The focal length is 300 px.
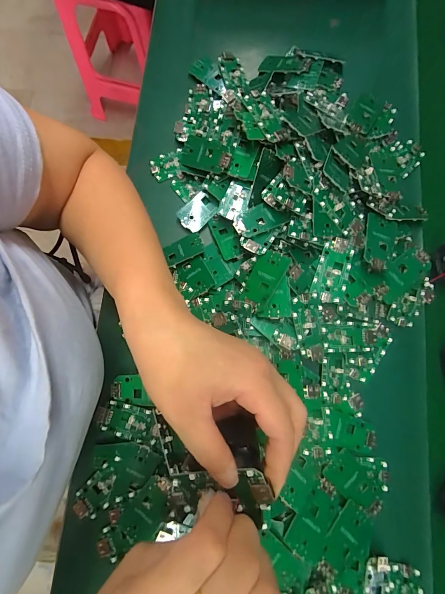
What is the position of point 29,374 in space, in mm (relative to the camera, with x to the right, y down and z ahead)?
(-110, 44, 170)

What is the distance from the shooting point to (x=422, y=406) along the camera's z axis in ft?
1.068

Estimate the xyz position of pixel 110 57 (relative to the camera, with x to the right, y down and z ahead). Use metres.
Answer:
(-0.505, -1.077, 1.344)

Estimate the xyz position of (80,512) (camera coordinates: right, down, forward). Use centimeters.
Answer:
(-13.4, 20.3, 28.1)

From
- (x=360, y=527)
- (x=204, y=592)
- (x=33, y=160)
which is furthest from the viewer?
(x=360, y=527)

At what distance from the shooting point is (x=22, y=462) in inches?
6.15

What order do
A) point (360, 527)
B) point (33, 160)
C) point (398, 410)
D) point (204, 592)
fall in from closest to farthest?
point (204, 592) < point (33, 160) < point (360, 527) < point (398, 410)

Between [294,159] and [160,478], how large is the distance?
32.6 cm

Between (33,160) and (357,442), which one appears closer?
(33,160)

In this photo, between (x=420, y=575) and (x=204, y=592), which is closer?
(x=204, y=592)

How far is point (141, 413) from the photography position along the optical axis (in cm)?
29.1

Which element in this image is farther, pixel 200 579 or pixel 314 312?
pixel 314 312

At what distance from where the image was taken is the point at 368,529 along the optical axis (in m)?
0.271

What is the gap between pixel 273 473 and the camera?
0.170 metres

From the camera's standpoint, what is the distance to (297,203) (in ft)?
0.965

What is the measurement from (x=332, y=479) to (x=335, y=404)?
2.64 inches

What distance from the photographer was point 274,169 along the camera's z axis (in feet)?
1.007

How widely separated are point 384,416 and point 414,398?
0.044 meters

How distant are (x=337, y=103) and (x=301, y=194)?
155 millimetres

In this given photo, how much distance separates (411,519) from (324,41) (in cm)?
57.1

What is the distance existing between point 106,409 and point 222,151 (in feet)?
0.954

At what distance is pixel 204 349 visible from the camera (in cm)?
16.2

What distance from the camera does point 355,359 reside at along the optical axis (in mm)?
298
